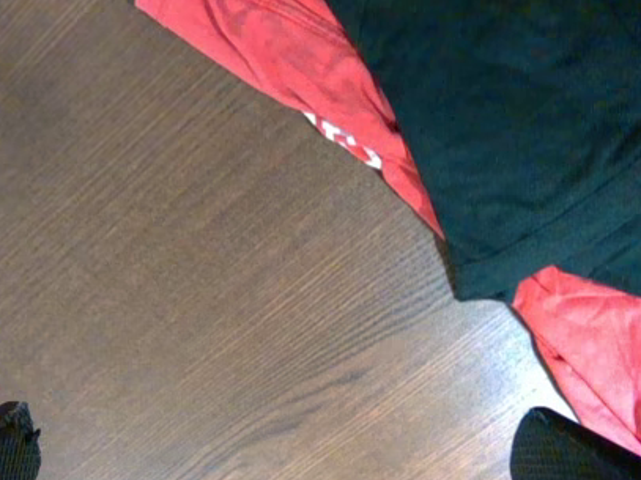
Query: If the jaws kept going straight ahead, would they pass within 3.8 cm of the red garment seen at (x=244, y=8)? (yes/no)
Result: no
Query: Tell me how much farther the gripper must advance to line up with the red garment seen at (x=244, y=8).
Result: 24.3 cm
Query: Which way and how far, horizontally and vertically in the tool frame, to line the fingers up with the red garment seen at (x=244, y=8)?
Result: left 1.8 cm / up 7.3 cm
